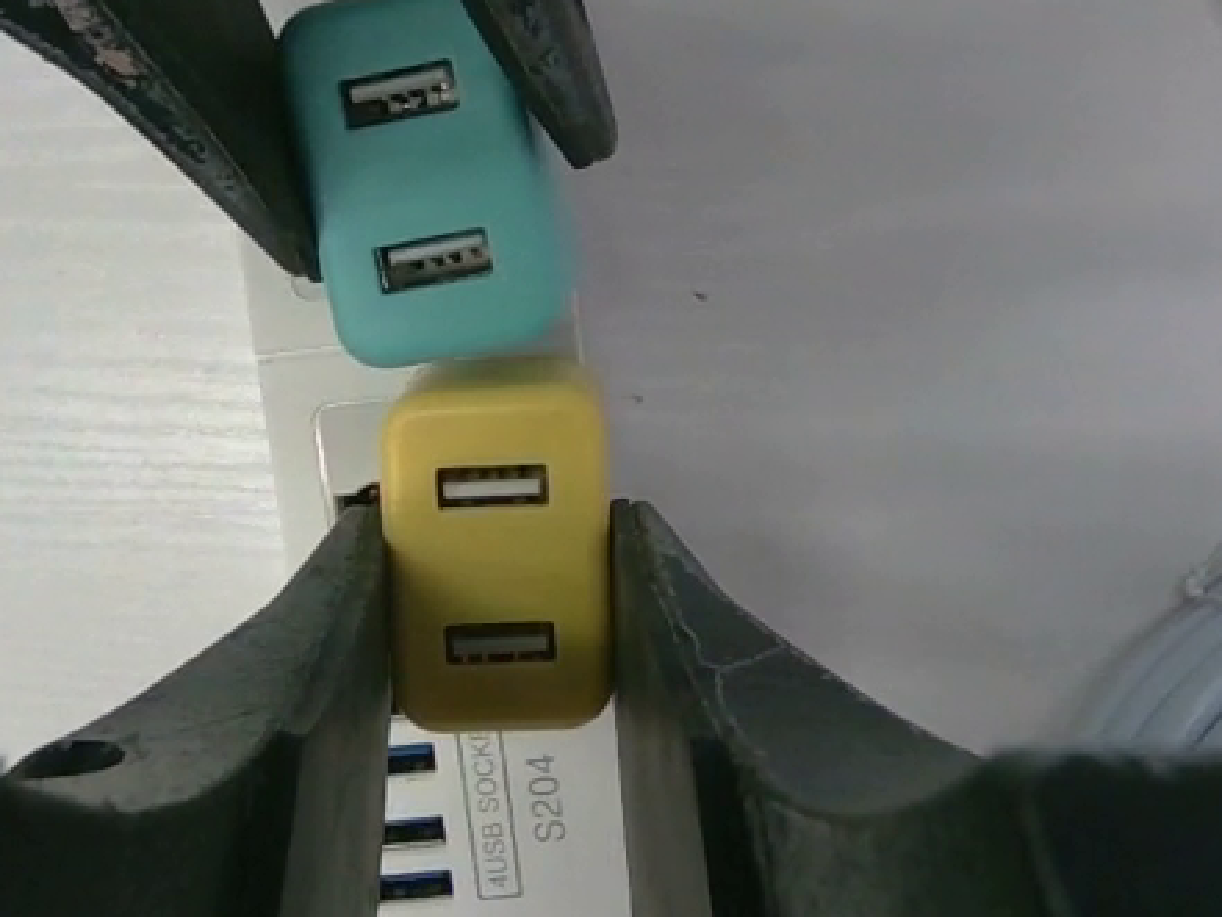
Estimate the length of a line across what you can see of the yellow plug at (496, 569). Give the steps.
Actual size: about 4.1 cm
Endpoints: (490, 362), (502, 728)
Size in pixels = sqrt((502 - 490)^2 + (728 - 362)^2) = 366 px
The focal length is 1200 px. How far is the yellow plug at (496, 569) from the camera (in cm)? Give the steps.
Distance from the camera = focal length * actual size / size in pixels = 1200 * 4.1 / 366 = 13.4 cm
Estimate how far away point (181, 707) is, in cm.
8.4
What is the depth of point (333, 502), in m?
0.182
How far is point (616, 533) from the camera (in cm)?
13.2
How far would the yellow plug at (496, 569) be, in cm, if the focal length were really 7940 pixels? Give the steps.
Distance from the camera = focal length * actual size / size in pixels = 7940 * 4.1 / 366 = 88.9 cm
